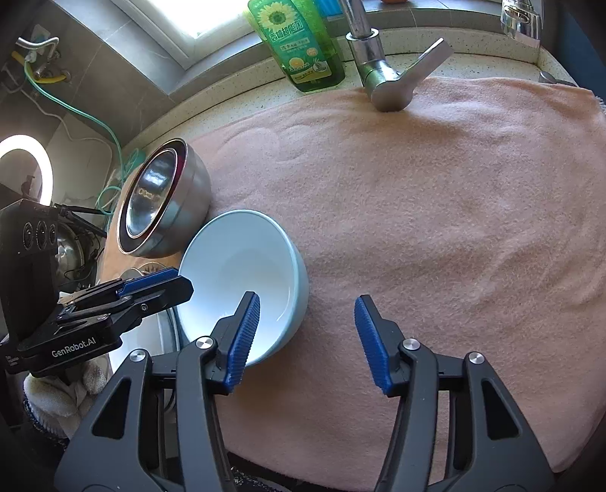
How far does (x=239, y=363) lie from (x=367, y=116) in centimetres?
22.7

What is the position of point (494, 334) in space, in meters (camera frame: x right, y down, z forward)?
(0.133, 0.066, 0.113)

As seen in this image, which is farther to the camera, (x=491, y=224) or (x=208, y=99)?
(x=208, y=99)

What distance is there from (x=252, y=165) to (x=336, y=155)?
0.318ft

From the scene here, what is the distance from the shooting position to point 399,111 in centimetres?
18.9

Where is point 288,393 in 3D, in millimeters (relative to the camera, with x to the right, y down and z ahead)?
(-13, 125, 159)

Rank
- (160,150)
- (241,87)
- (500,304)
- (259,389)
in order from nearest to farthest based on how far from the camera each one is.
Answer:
(500,304)
(259,389)
(160,150)
(241,87)

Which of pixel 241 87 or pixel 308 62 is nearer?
pixel 308 62

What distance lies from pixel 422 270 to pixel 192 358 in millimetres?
150

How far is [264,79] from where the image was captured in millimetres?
359

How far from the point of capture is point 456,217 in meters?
0.148

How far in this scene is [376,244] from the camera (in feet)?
0.554

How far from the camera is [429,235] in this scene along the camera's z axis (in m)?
0.154

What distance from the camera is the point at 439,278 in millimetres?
143

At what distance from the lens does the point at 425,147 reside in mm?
171

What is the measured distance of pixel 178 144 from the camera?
0.214 meters

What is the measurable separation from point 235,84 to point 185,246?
339 millimetres
